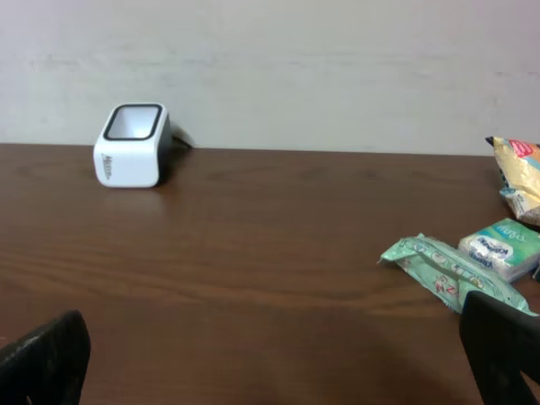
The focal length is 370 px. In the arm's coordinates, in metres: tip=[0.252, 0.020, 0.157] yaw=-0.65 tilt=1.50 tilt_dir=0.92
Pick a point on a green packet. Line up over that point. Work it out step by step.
Green packet: pixel (446, 271)
Spot straight below the gripper: below the picture
Gap right in the picture ≈ 0.148 m
Gap up in the picture ≈ 0.172 m
Picture right, in the arm's axes = (cos(yaw), sin(yaw)) = (cos(-0.65), sin(-0.65)) = (0.796, -0.605)
Picture up, in the arm's axes = (-sin(yaw), cos(yaw)) = (0.605, 0.796)
Move = gap right * picture right + gap up * picture up = 0.148 * (0.796, -0.605) + 0.172 * (0.605, 0.796) = (0.222, 0.047) m
Target = tip + move = (0.252, 0.020) + (0.222, 0.047) = (0.474, 0.067) m
Distance to move = sqrt(0.222^2 + 0.047^2) = 0.227 m
Lined up already (within 0.02 m)? 0.227 >= 0.02, so no
